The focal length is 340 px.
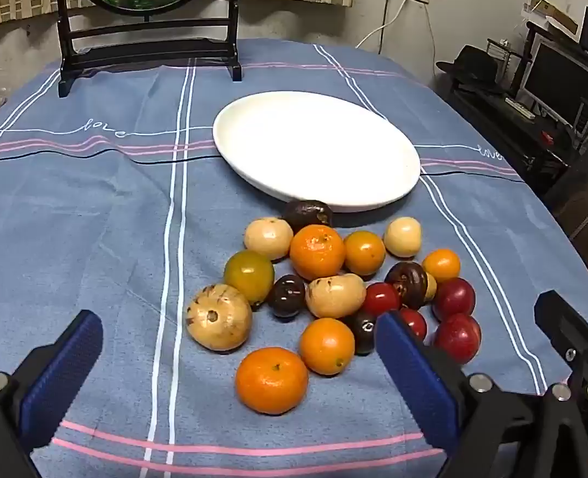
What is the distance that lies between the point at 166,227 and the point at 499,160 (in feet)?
1.767

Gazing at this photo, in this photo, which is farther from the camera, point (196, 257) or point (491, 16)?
point (491, 16)

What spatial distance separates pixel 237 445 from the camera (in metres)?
0.171

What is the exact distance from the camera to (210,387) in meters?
0.200

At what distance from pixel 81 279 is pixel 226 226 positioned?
14.1 centimetres

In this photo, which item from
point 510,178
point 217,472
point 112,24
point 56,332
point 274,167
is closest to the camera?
point 217,472

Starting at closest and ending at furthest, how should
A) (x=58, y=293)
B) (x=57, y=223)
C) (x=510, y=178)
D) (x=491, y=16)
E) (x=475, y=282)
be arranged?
1. (x=58, y=293)
2. (x=57, y=223)
3. (x=475, y=282)
4. (x=510, y=178)
5. (x=491, y=16)

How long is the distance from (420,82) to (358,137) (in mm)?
397

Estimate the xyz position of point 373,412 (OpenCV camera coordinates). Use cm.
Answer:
(5.7, 11.6, 20.0)

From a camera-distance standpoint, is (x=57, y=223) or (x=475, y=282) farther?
(x=475, y=282)

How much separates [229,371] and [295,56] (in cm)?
67.7

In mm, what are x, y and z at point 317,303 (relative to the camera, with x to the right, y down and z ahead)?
(17, 45, 234)

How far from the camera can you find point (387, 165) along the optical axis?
1.365 feet

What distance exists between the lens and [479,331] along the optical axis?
22.8 centimetres

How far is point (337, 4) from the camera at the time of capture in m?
0.984

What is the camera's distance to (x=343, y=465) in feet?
0.557

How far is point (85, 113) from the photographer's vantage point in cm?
41.7

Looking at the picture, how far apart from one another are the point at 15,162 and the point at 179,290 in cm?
30.0

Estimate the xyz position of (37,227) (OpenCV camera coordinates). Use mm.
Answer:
(-248, -8, 258)

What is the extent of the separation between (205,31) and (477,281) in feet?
4.032

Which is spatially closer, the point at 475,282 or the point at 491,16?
the point at 475,282

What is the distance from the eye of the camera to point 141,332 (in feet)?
0.706

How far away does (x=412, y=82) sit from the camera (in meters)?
0.667
